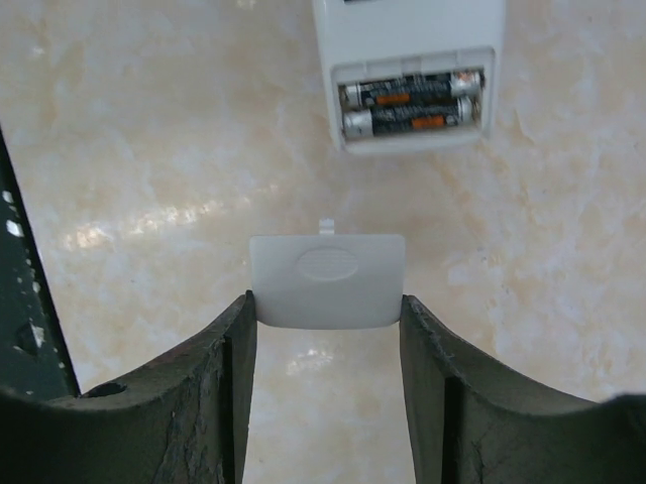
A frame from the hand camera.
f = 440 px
camera-to-point <304, 361> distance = 27.9 cm
camera-to-point <190, 346> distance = 10.0 cm
camera-to-point <306, 289> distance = 14.5 cm
camera-to-point <431, 329> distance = 10.9 cm
camera-to-point <536, 224> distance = 28.5 cm
camera-to-point <117, 156> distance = 26.0 cm
